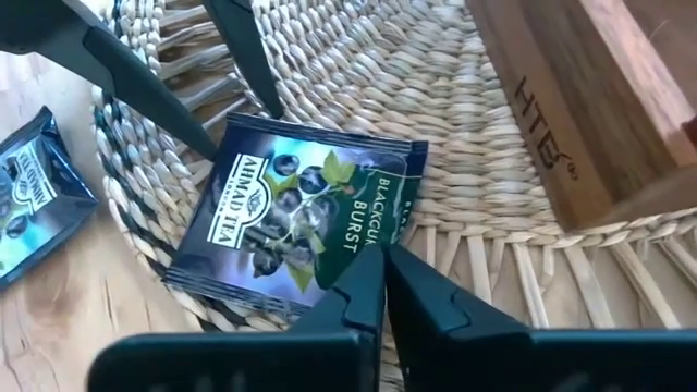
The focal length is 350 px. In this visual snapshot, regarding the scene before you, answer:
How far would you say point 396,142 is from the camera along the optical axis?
12.5 centimetres

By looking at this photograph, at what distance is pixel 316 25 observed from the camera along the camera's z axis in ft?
0.506

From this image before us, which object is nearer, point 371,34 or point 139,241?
point 139,241

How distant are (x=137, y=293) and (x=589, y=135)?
148 millimetres

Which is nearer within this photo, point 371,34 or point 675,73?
point 675,73

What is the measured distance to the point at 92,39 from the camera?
10.3 cm

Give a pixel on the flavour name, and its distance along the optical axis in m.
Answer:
(355, 227), 0.114 m

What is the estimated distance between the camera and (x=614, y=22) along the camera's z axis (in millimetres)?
78

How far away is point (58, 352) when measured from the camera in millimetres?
119

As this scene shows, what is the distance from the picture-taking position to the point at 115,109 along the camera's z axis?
0.149 meters

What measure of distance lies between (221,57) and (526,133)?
13.0cm

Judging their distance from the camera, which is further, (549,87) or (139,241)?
(139,241)

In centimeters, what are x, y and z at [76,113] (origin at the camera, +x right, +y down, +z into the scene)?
(-12.8, -3.8, 16.0)

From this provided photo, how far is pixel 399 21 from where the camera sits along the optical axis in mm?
149

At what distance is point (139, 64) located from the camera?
0.371 ft

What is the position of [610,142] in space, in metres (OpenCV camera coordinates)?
(0.059, -0.013, 0.081)

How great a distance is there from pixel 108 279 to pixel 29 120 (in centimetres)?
9.7

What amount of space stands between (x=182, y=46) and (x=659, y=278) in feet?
0.661
